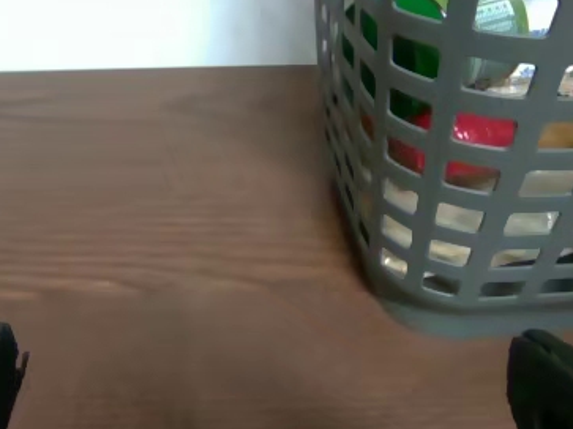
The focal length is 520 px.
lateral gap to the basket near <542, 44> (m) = right: 0.091
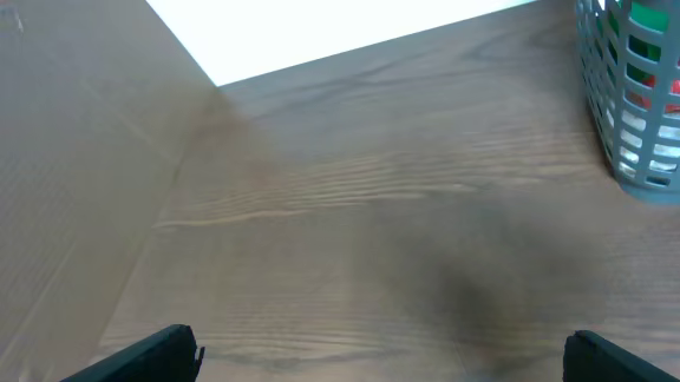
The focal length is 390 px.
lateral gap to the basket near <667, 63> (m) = right: 0.171
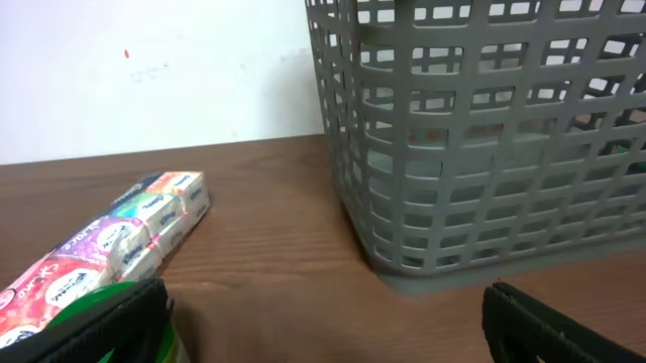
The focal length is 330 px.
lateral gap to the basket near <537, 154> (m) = right: 0.139
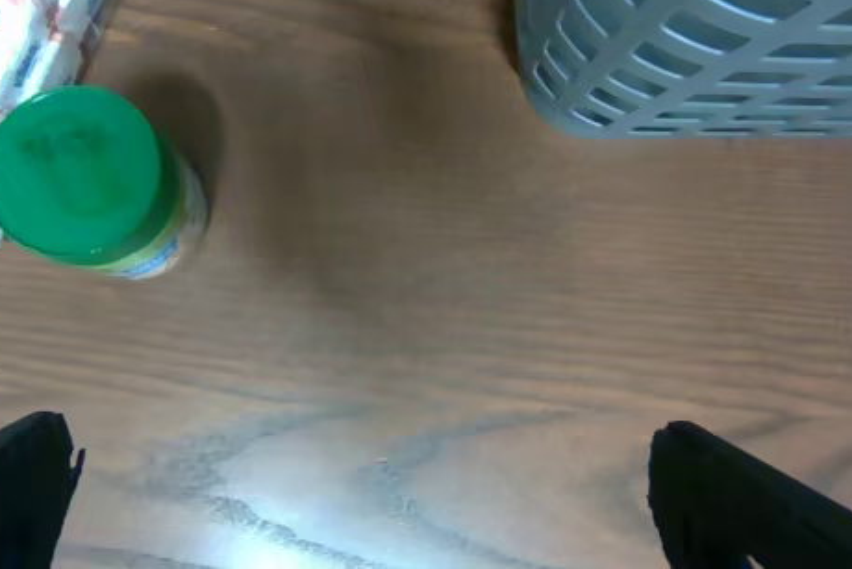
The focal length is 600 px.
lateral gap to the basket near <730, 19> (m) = right: 0.098
